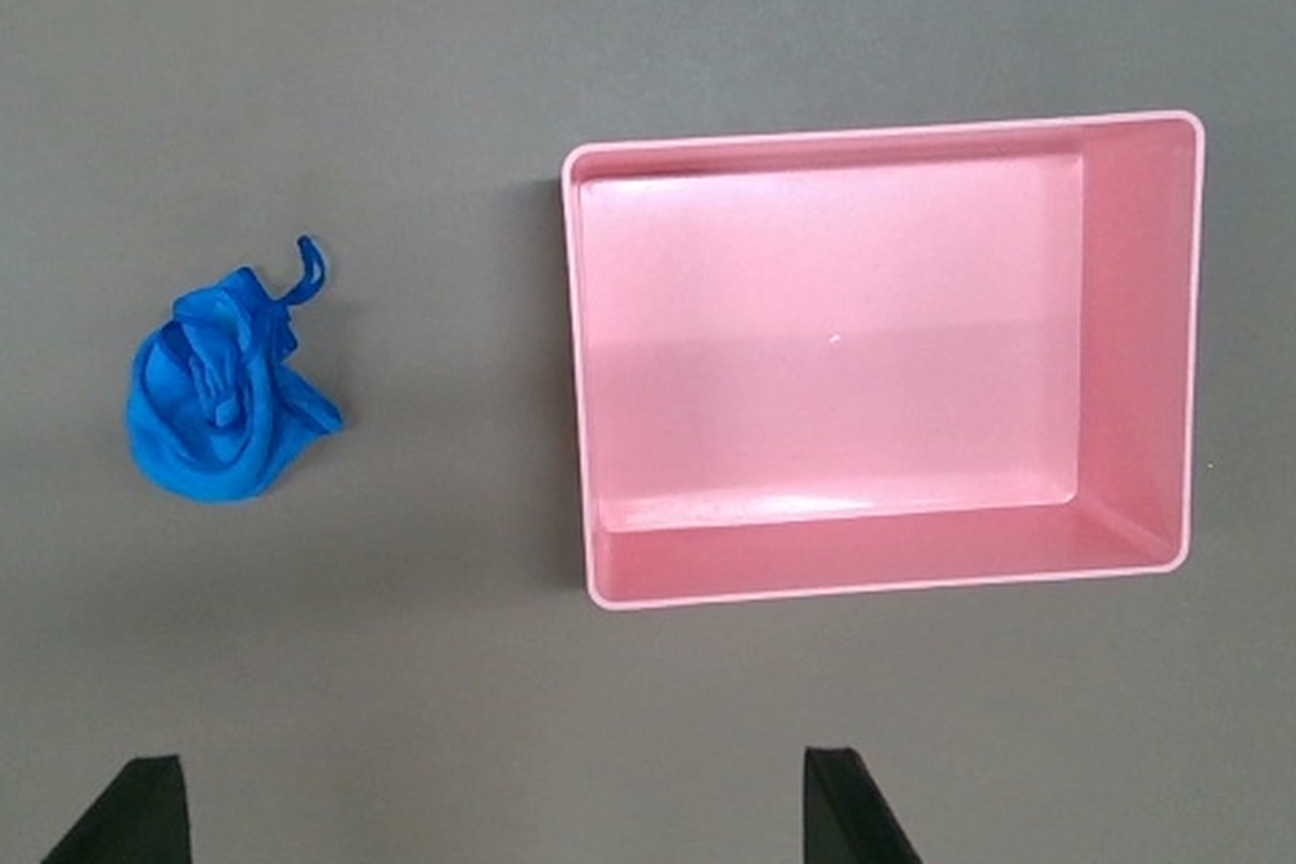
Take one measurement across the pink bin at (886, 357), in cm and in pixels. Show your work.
Physical size: about 33.3 cm
Opposite edges: (575, 378), (1192, 343)
Apparent size = sqrt((1192 - 575)^2 + (378 - 343)^2) = 618 px
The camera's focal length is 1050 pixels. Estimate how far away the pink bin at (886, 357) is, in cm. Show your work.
Distance from the camera = focal length * physical size / apparent size = 1050 * 33.3 / 618 = 56.6 cm
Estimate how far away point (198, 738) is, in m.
0.669
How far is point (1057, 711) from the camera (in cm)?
66.8
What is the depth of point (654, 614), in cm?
65.4
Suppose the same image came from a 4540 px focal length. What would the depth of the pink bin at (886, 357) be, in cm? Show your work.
Distance from the camera = focal length * physical size / apparent size = 4540 * 33.3 / 618 = 244.6 cm
